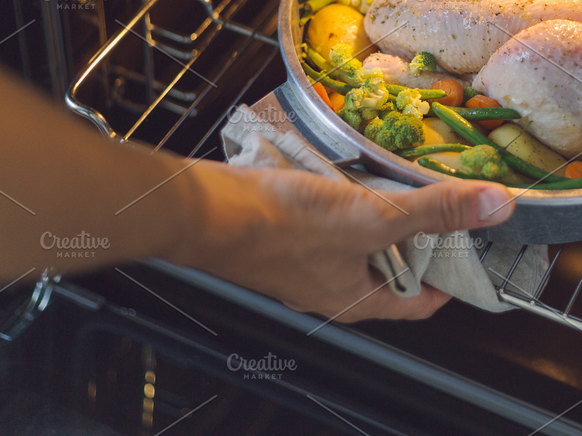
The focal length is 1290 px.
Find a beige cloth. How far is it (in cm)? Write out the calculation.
Location: (417, 251)
Endpoints: (228, 124), (532, 295)
Apparent span = √((532 - 228)² + (295 - 124)²) = 349 px
Actual span ≈ 22.5 cm
Depth = focal length · actual span / apparent span = 1290 · 22.5 / 349 = 83.2 cm
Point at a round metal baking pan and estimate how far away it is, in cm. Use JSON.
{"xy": [531, 204], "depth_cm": 80.1}
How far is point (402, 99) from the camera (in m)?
0.878
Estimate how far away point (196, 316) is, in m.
1.002
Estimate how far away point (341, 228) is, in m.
0.787
